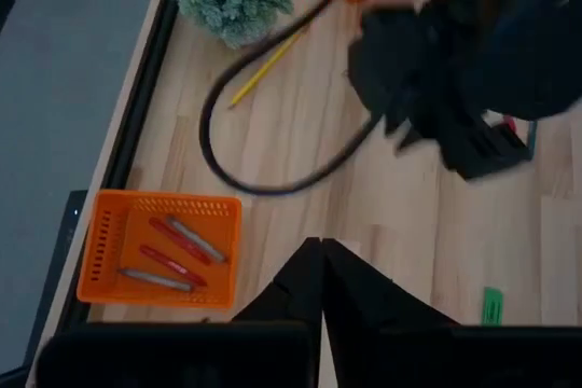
To separate the green eraser @ (493, 305) from the gripper, is it good advice to move the green eraser @ (493, 305) toward the camera image's left?
no

Do you disagree or agree: the gripper isn't to the left of the green eraser @ (493, 305) in the wrist camera image.
disagree

